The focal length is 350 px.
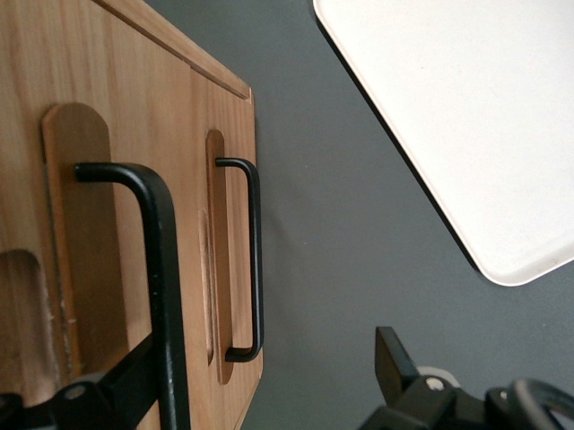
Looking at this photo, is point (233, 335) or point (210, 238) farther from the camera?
point (233, 335)

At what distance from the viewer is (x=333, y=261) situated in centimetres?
40.0

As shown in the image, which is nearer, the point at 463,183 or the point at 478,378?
the point at 463,183

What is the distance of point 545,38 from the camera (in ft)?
1.084

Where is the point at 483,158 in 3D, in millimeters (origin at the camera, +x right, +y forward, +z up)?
(199, 355, 59)

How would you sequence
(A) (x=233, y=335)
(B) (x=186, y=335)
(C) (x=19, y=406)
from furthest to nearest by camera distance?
(A) (x=233, y=335) > (B) (x=186, y=335) > (C) (x=19, y=406)

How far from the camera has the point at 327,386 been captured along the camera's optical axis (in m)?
0.427

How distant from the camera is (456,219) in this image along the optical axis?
1.211ft

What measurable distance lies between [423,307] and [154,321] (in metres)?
0.337

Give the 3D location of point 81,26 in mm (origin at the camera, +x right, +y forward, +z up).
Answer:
(-85, 138, 76)

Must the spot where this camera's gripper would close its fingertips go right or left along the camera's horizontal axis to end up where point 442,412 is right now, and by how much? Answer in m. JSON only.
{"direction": "right", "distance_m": 0.047}

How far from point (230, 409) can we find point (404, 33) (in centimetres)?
39.8

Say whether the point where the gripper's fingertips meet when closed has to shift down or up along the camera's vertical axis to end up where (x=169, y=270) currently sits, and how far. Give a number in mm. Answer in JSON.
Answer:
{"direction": "up", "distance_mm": 32}

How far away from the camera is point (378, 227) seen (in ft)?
1.265

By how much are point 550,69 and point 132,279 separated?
1.340ft

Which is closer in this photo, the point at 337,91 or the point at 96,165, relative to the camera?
the point at 96,165

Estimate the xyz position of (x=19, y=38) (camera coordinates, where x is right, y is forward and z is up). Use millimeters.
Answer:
(-89, 112, 58)

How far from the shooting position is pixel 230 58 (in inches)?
15.04

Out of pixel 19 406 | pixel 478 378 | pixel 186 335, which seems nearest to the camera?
pixel 19 406

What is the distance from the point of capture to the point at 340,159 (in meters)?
0.380

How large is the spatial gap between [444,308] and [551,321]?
0.111m

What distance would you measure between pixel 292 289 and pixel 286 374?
4.45 inches

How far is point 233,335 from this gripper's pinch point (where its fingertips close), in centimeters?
15.7

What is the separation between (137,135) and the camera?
0.174 metres

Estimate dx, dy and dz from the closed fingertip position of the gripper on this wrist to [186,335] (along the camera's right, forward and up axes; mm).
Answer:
(-58, 69, -25)

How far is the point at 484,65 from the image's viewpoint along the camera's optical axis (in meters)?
0.342

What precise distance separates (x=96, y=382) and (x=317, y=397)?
382mm
